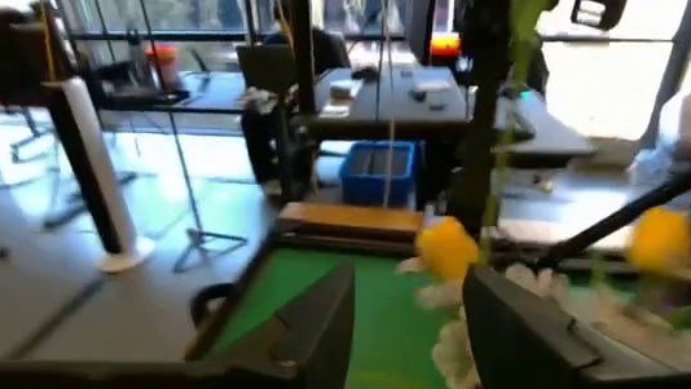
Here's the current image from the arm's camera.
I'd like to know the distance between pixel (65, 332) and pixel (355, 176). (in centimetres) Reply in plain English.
The direct distance between pixel (65, 332) and pixel (355, 176) works out to 154.9cm.
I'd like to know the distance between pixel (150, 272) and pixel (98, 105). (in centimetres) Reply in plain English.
The direct distance between pixel (150, 272) and pixel (98, 105) works out to 84.5cm.
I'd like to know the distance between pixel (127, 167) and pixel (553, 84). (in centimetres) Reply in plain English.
The direct distance between pixel (127, 167) and pixel (553, 84) works out to 324.7cm.
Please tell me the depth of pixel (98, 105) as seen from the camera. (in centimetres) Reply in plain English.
The camera is separated from pixel (98, 105) by 209.6cm.
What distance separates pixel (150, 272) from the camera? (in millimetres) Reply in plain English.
In camera coordinates, pixel (150, 272) has a depth of 2147mm.
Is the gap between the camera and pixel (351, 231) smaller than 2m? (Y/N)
Y
